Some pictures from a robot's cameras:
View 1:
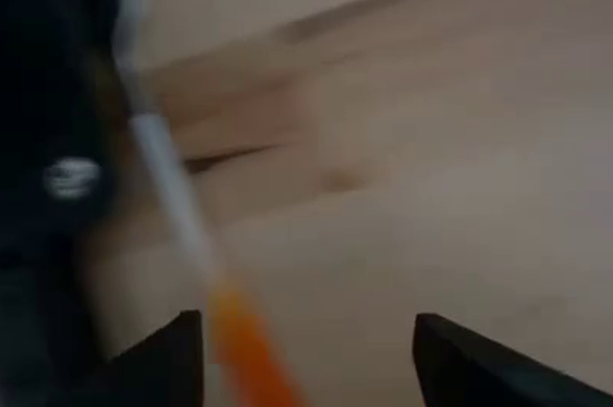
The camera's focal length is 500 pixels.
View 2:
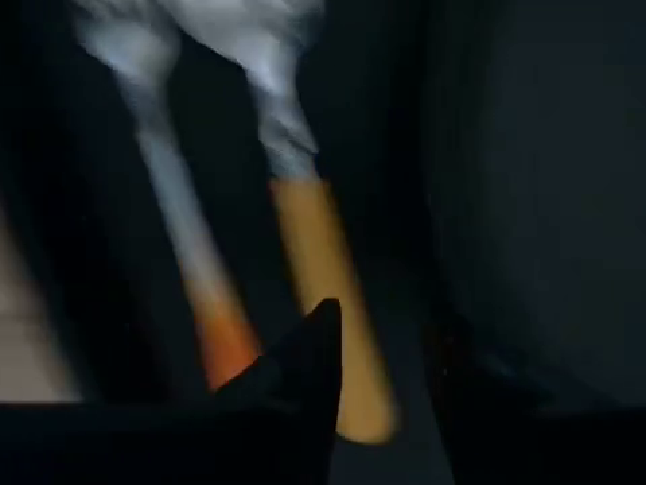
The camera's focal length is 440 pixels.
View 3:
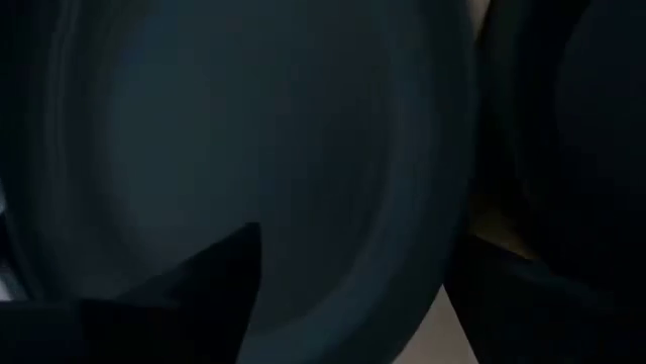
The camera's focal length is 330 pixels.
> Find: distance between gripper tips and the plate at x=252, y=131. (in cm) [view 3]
around 7.0 centimetres
